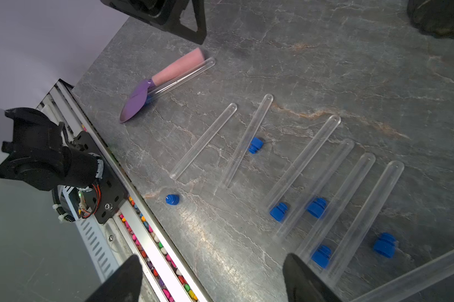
Do you know how far the fingertips are from the blue stopper at (384, 245)?
a. 10.5 cm
b. 20.5 cm
b
What's the distance to the test tube at (192, 153) from the camera position?
a. 140.3 cm
b. 30.2 cm
c. 65.1 cm
b
gripper has to go left to reach the test tube at (192, 153)?
a. Yes
b. No
a
